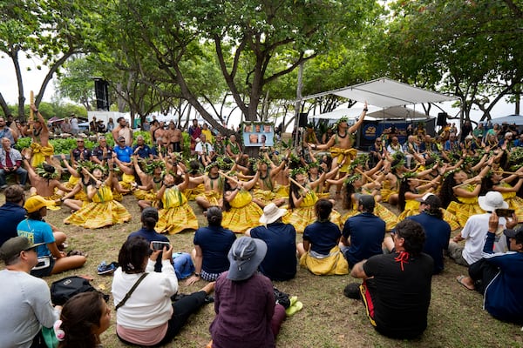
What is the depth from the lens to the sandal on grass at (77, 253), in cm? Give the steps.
Edges: (66, 253), (87, 254)
Physical span across the line of sight: about 32.6 cm
Apparent span = sqrt((87 - 66)^2 + (254 - 253)^2) = 21 px
Focal length: about 330 px
Depth = focal length * physical span / apparent span = 330 * 32.6 / 21 = 512.3 cm
